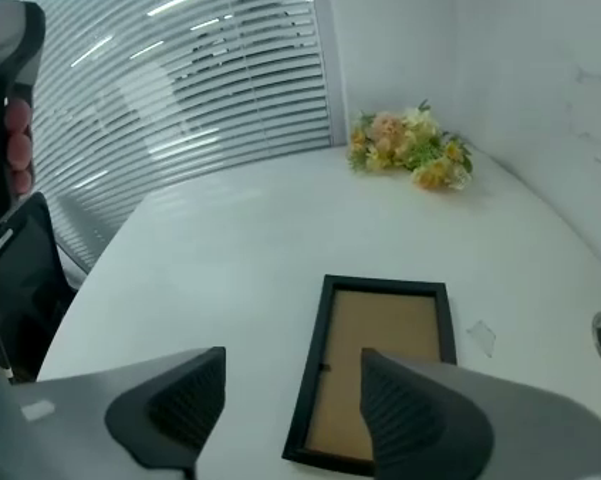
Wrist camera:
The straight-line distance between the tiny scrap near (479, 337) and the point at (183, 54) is 648 millimetres.
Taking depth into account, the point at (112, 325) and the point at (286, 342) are 236 millimetres apart.
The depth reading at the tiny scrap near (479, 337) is 147 millimetres.
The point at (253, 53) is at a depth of 355 millimetres.
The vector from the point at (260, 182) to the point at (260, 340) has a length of 308 millimetres.
